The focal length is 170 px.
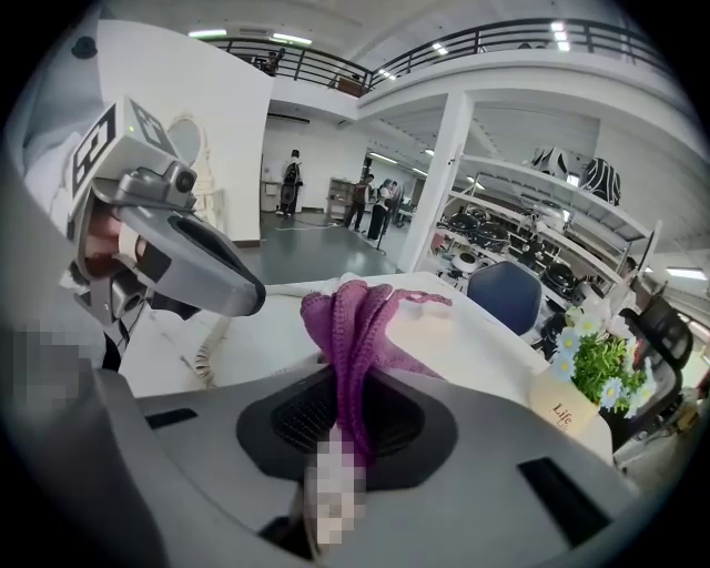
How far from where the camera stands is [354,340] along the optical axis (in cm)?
9.6

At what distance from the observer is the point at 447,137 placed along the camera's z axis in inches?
52.07

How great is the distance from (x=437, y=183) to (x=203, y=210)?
248.2 centimetres

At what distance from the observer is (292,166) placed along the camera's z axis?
3373 millimetres

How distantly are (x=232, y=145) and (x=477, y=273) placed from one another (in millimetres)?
2506

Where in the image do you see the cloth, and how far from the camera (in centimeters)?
[353, 323], 10.0 centimeters

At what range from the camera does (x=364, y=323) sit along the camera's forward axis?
0.098 metres

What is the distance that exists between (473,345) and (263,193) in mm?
4698

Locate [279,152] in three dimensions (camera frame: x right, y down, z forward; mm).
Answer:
(-1801, -3147, 3301)

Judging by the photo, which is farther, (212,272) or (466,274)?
(466,274)

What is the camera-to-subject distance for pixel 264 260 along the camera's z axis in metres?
1.967

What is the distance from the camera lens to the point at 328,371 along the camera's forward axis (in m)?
0.088

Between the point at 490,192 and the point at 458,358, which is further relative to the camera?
the point at 490,192

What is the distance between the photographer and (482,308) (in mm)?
382

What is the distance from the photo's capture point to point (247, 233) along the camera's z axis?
6.340ft

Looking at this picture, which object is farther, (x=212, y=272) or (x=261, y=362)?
(x=261, y=362)

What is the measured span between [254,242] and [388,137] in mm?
4355

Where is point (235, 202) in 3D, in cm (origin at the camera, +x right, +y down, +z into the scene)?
(-139.4, -94.1, 165.0)
